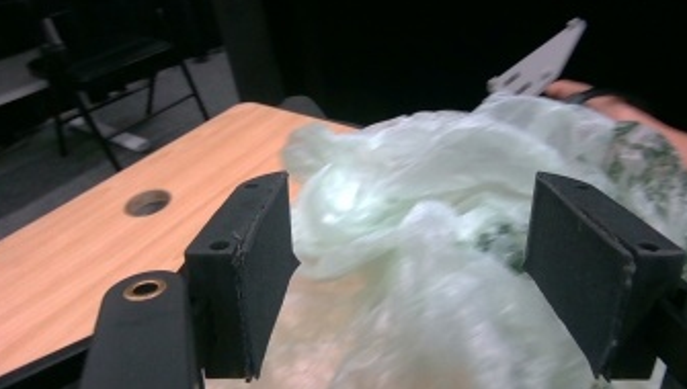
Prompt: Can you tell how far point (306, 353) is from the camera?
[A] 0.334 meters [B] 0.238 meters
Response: A

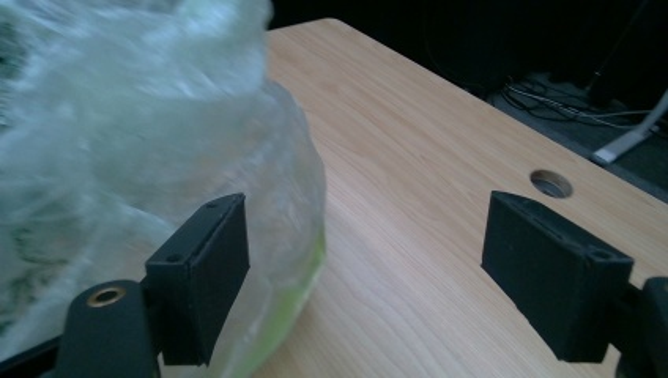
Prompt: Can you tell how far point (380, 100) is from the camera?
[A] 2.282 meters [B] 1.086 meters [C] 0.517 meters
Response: C

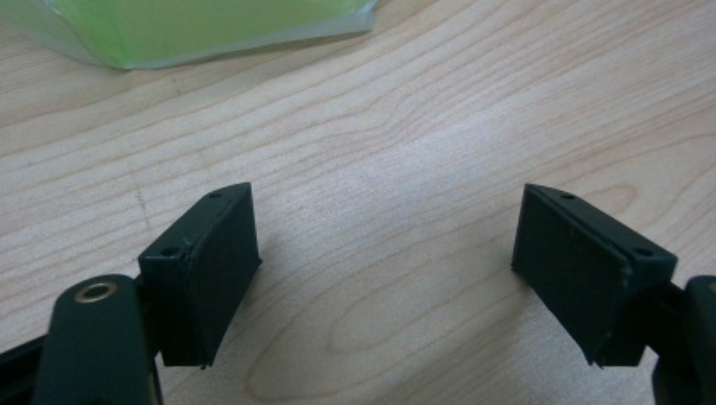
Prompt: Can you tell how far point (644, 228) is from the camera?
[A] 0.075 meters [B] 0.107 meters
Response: B

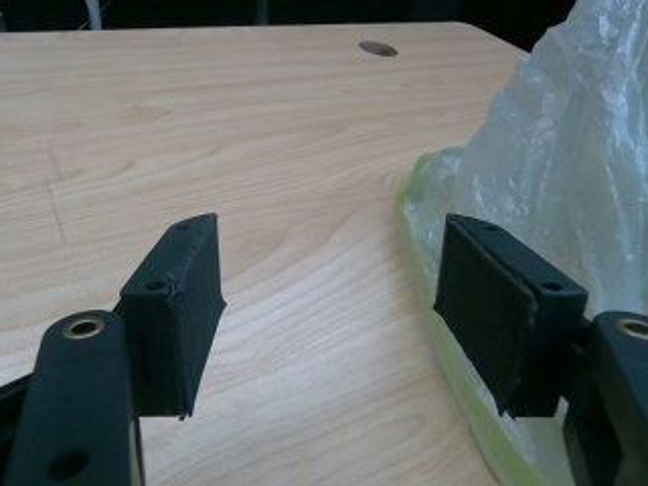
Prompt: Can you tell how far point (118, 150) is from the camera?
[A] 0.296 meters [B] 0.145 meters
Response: A

